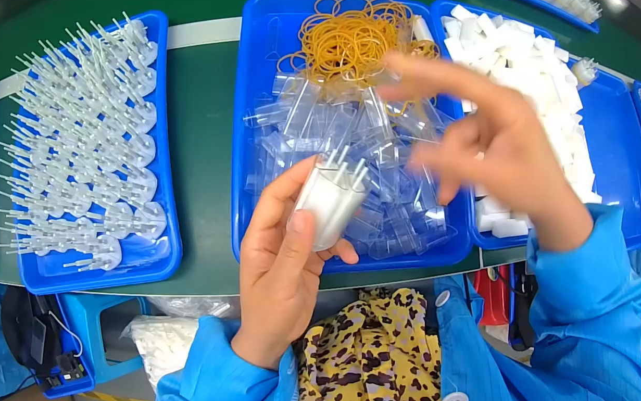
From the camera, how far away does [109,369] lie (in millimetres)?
646

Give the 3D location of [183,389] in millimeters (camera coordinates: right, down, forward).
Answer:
(-131, 180, 246)

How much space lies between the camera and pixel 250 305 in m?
0.21

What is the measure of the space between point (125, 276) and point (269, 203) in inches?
8.21

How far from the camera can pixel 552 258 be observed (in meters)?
0.20

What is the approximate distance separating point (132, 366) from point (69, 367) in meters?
0.26

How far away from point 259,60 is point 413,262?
27.9 centimetres

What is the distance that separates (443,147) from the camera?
0.20m

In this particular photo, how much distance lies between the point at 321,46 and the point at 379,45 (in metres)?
0.07

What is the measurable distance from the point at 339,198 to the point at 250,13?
0.27 meters

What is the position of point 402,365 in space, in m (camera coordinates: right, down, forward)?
(0.063, 0.127, 0.219)

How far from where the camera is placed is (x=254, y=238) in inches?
8.69

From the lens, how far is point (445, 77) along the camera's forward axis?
148mm

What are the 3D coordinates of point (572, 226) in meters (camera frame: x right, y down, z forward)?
(0.173, 0.018, 0.170)

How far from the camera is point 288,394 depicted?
8.03 inches

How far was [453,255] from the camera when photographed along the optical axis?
0.32 m

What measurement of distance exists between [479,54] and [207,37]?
344 millimetres

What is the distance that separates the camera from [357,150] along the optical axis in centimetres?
31.0
